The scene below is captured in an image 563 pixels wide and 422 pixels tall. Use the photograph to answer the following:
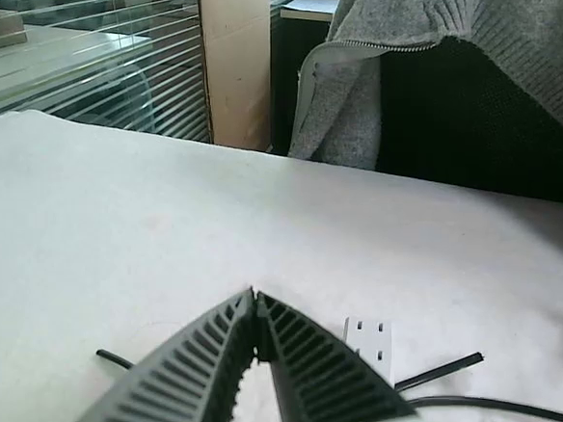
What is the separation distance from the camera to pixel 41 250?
342 millimetres

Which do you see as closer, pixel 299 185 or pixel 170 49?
pixel 299 185

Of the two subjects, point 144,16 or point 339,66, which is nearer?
point 339,66

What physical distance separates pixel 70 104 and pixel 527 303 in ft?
2.408

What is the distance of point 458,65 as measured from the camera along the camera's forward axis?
418mm

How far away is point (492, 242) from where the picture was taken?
0.374 metres

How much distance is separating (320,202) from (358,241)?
0.065 metres

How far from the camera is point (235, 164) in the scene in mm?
477

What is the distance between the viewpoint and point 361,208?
0.411 meters

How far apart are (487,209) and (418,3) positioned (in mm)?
199

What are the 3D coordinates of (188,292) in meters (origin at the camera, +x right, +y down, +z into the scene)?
(-0.066, 0.058, 0.309)

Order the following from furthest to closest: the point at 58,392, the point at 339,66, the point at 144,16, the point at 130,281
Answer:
the point at 144,16 > the point at 339,66 > the point at 130,281 > the point at 58,392

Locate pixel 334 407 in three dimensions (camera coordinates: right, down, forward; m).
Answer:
(0.011, 0.040, 0.089)

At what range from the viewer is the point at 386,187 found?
44.5 centimetres

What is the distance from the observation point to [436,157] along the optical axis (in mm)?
492

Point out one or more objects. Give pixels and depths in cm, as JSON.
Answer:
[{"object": "outlet socket", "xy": [369, 343], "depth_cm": 25.8}, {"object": "black lead", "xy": [443, 370], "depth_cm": 25.5}]

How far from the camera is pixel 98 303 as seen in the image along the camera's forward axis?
296 mm

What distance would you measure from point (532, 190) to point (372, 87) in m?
0.198
